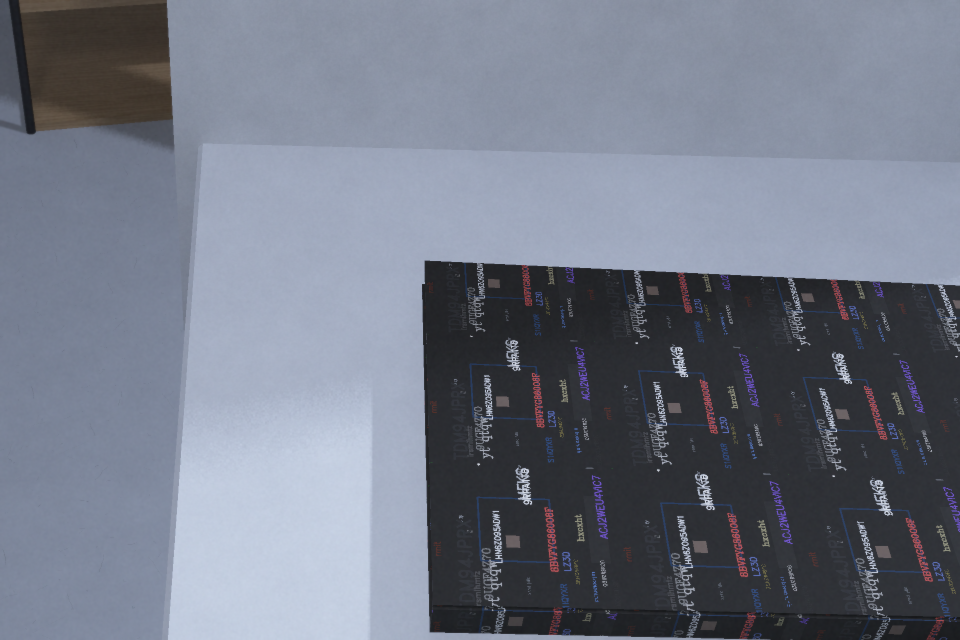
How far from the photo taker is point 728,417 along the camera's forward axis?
1.730 ft

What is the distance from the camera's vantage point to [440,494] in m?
0.49

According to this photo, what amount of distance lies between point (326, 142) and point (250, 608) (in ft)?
0.79

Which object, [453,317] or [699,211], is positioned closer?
[453,317]

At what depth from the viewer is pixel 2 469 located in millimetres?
1377

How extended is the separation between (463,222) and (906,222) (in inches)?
7.60

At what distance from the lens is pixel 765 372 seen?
546 millimetres

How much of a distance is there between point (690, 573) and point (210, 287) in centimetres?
21.5

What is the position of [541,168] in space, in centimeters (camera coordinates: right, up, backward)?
(2.7, 6.6, -64.3)

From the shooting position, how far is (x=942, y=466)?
1.707 ft

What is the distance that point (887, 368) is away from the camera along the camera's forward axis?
55.4 centimetres

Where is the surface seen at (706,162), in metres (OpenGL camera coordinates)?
(0.100, 0.070, -0.658)

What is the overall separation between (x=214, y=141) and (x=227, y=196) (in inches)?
1.41

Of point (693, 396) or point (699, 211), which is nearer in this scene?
point (693, 396)

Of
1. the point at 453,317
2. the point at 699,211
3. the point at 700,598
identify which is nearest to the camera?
the point at 700,598

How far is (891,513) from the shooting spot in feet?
1.65

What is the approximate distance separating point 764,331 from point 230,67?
0.786 feet

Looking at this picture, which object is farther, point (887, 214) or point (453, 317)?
point (887, 214)

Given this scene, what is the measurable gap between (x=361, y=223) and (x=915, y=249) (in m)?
0.23

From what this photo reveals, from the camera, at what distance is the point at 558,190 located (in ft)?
2.08

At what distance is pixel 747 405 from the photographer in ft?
1.75

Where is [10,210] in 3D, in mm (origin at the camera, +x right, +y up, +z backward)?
(-517, 121, -1638)

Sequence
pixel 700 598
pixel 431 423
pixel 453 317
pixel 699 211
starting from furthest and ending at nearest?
1. pixel 699 211
2. pixel 453 317
3. pixel 431 423
4. pixel 700 598
